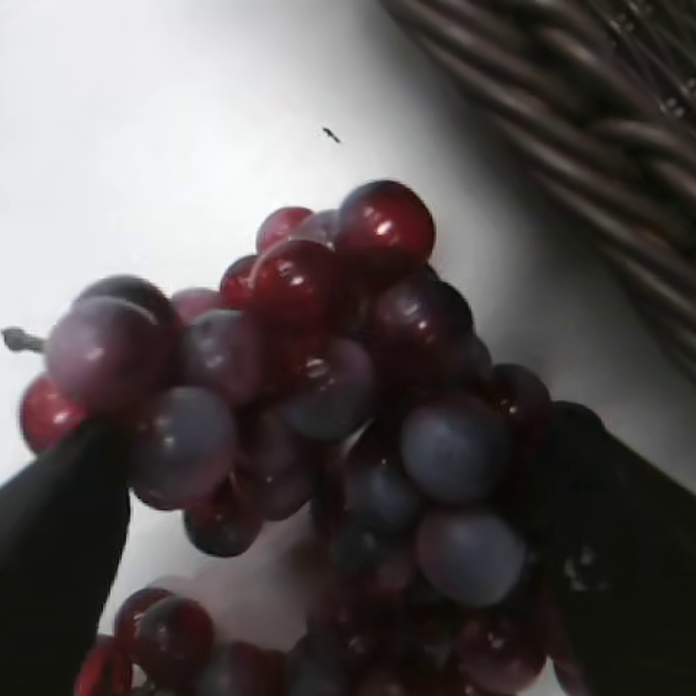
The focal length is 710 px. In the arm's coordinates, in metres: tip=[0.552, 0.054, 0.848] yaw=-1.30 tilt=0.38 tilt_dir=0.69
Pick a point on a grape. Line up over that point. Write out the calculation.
Grape: at (337, 335)
Going straight down, the gripper lands at: (339, 455)
Error right in the picture ≈ 0.000 m
Error up in the picture ≈ 0.023 m
Picture right, in the arm's axes = (cos(yaw), sin(yaw)) = (cos(-1.30), sin(-1.30)) = (0.267, -0.964)
Picture up, in the arm's axes = (-sin(yaw), cos(yaw)) = (0.964, 0.267)
Move = error right × picture right + error up × picture up = 0.000 × (0.267, -0.964) + 0.023 × (0.964, 0.267) = (0.022, 0.006) m
New position = tip + move = (0.552, 0.054) + (0.022, 0.006) = (0.574, 0.060) m
Length of the move = √(0.022² + 0.006²) = 0.023 m
Lined up already (within 0.02 m)? 0.023 ≥ 0.02, so no
